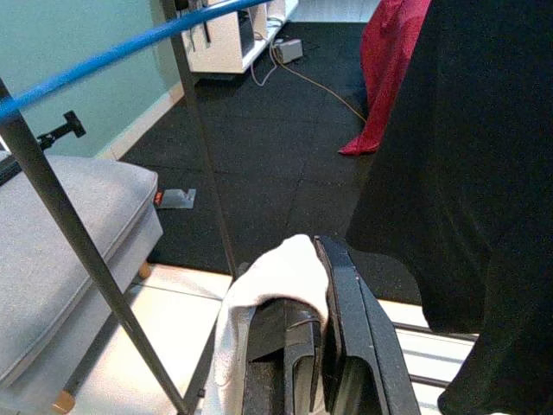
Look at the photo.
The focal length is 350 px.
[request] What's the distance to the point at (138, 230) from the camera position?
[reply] 76.3 cm
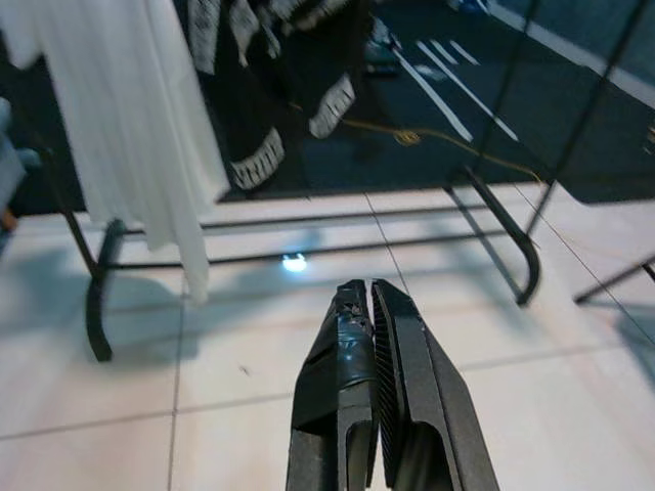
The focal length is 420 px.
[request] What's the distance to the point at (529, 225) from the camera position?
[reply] 89.0 cm
